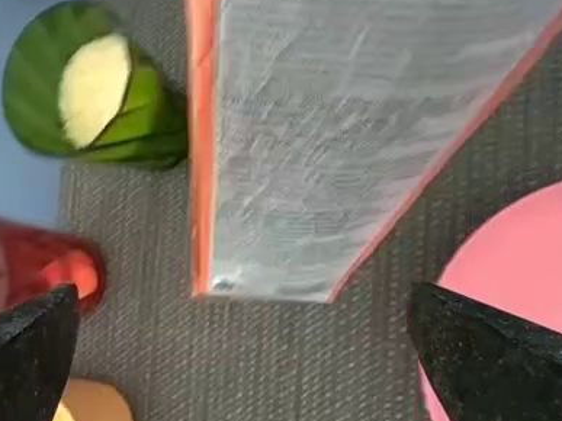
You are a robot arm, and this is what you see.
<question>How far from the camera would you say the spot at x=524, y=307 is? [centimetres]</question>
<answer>Approximately 27.2 cm.</answer>
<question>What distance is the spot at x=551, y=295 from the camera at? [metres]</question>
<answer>0.271 m, roughly.</answer>
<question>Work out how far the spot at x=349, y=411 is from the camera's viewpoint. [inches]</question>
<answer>The spot at x=349, y=411 sits about 11.7 in away.</answer>
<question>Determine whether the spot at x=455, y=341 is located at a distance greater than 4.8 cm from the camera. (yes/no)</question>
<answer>Yes</answer>
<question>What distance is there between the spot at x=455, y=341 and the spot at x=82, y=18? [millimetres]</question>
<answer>The distance is about 260 mm.</answer>
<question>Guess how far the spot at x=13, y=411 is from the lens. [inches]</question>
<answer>Maybe 2.7 in.</answer>
